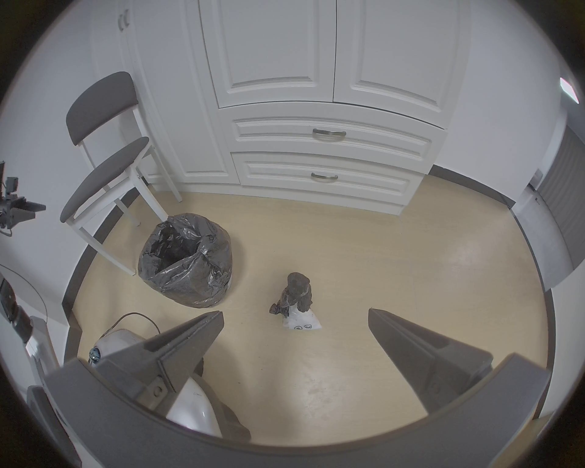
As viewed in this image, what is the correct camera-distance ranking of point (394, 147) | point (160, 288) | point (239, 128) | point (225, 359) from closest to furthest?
point (160, 288) → point (225, 359) → point (394, 147) → point (239, 128)

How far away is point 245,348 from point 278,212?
22.16 inches

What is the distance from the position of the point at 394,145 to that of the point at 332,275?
1.632 feet

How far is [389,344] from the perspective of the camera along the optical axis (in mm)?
65

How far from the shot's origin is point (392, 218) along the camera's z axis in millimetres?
689

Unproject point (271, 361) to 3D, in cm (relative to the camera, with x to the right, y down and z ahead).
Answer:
(-6.1, 37.5, 38.5)

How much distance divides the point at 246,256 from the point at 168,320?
15.66 inches

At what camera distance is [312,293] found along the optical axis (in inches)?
20.03

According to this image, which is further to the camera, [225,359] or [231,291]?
[231,291]

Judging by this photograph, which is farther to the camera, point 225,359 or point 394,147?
point 394,147

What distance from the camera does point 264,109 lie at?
0.433 metres

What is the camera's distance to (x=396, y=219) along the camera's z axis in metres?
0.686

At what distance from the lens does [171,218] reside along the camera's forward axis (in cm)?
39.4

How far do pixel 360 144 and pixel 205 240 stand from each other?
21.94 inches

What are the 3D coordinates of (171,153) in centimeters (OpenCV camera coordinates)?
(-62.8, -41.8, 63.8)

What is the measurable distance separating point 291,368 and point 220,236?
423mm

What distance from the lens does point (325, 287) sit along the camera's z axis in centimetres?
51.8

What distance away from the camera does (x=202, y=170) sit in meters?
0.707

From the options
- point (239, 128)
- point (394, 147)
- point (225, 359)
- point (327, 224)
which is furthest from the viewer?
point (327, 224)

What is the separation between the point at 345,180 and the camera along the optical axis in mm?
609

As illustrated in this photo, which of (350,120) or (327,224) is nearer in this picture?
(350,120)

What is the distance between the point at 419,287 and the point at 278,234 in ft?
1.993

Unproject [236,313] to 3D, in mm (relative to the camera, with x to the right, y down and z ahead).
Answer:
(-187, 264, 474)
